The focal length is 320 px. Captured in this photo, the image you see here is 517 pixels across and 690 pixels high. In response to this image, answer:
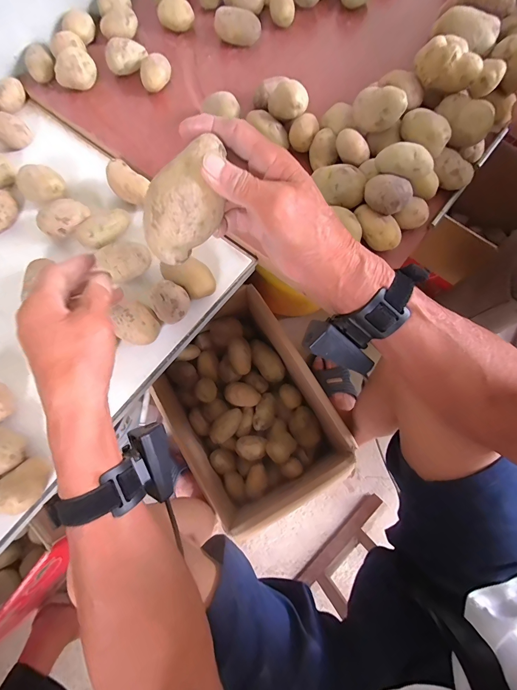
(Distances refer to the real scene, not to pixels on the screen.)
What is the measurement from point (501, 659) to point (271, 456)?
40.8 centimetres

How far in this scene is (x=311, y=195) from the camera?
0.243 meters

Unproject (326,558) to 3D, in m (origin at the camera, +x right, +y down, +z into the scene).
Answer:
(0.157, 0.491, 0.728)

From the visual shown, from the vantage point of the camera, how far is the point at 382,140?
50.1 centimetres

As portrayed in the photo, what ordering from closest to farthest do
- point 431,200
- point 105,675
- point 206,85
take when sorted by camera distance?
1. point 105,675
2. point 431,200
3. point 206,85

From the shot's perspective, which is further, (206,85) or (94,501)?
(206,85)

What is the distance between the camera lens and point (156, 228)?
26.3cm

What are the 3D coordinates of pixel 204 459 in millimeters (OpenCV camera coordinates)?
(-114, 242, 666)

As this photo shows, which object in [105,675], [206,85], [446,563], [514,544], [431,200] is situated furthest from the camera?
[206,85]

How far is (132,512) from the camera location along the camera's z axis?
0.256 meters

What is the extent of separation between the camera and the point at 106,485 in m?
0.243

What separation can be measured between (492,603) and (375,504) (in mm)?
396

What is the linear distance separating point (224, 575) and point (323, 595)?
447 mm

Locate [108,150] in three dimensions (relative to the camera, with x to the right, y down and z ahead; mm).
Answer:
(-262, -340, 553)

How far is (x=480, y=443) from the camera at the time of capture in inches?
12.38

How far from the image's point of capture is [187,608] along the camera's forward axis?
0.862 feet

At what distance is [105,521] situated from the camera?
0.785ft

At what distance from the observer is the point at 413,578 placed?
383mm

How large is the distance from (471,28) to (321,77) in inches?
9.94

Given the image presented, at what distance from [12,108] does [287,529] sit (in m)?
1.025

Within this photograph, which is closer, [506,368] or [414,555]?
[506,368]

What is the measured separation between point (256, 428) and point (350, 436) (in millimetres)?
208
